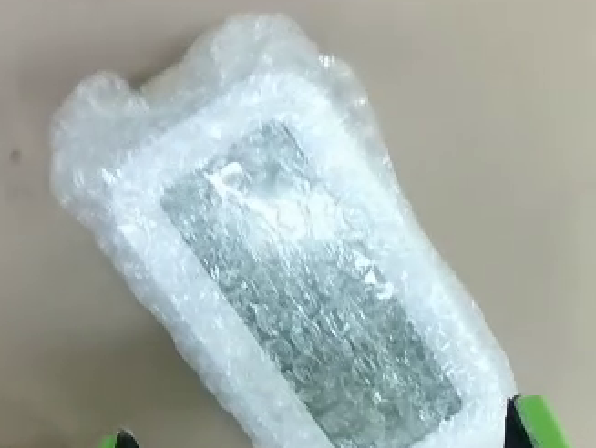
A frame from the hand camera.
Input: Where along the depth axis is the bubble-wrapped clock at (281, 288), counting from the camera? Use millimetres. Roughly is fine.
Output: Close to 183 millimeters.
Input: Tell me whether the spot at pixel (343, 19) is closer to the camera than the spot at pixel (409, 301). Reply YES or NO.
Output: NO
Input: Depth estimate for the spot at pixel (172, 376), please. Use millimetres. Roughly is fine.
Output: 229 millimeters or so.
